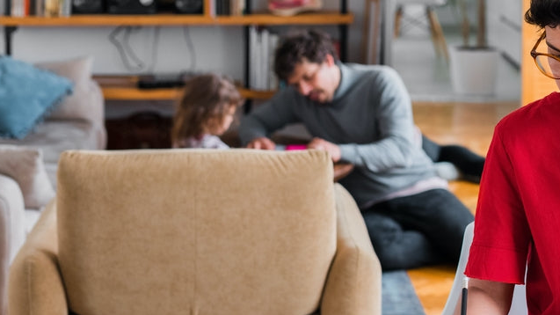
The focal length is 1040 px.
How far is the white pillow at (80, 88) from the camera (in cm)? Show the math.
Endpoints: (62, 60), (62, 118)
Real size: about 29.2 cm
Size in the image = 118 - 60 = 58 px
Distance from the camera = focal length * real size / size in the image = 1040 * 29.2 / 58 = 523.6 cm
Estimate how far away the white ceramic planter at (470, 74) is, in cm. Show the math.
Endpoints: (473, 47), (473, 96)
Real size: about 26.6 cm
Size in the image = 96 - 47 = 49 px
Distance from the camera = focal length * real size / size in the image = 1040 * 26.6 / 49 = 564.6 cm
